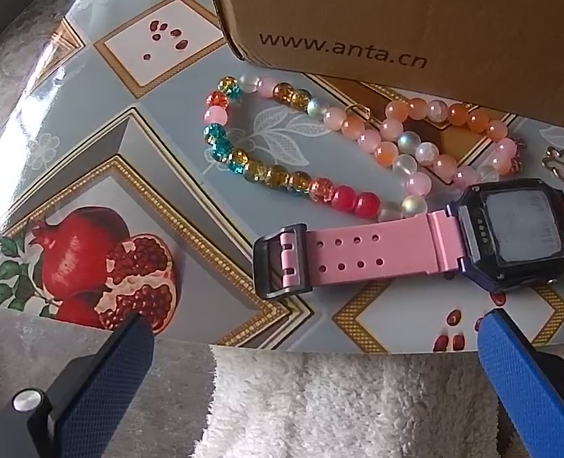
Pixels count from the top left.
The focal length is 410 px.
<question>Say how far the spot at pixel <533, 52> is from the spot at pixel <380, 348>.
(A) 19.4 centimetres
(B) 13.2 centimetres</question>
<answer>B</answer>
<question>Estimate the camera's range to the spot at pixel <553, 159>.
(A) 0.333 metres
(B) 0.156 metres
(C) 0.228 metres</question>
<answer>B</answer>
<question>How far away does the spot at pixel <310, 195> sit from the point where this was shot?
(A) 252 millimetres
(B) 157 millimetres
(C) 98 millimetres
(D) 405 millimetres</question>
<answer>B</answer>
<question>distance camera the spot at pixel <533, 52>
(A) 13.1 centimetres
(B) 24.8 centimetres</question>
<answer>A</answer>
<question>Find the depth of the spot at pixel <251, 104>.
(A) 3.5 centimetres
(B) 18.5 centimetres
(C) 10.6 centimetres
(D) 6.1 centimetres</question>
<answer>B</answer>
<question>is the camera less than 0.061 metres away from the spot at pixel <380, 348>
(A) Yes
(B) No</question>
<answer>B</answer>
